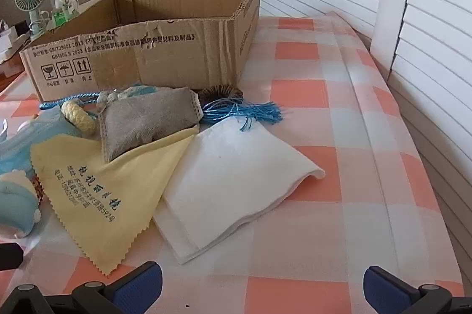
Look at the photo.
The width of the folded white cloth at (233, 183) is 10 centimeters.
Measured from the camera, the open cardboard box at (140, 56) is 26 centimeters away.
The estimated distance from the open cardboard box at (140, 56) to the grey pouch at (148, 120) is 8 centimeters.
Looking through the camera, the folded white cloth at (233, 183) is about 20 centimeters away.
